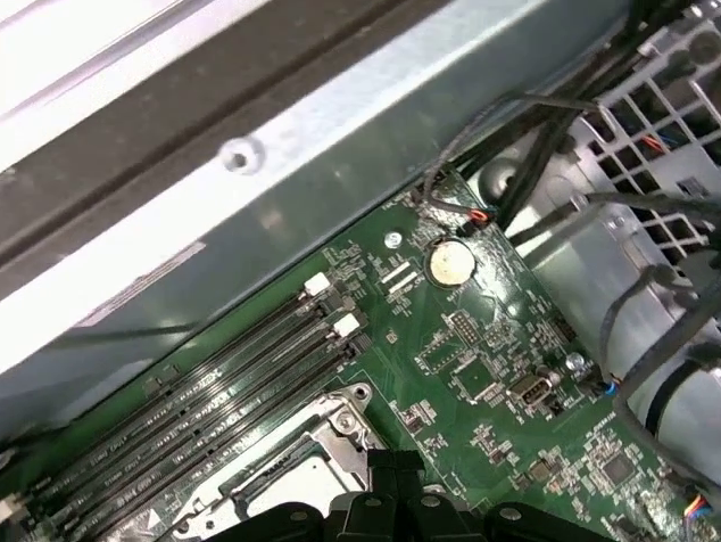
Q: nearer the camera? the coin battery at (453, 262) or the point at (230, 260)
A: The point at (230, 260).
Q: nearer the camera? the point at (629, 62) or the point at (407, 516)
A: The point at (407, 516).
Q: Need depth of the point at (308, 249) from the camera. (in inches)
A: 7.7 inches.
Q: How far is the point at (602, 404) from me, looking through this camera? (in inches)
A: 8.1 inches.
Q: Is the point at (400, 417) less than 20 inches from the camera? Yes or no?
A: Yes.
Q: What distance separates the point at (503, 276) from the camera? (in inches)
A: 8.2 inches.
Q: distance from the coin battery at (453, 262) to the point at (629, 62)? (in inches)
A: 4.7 inches.
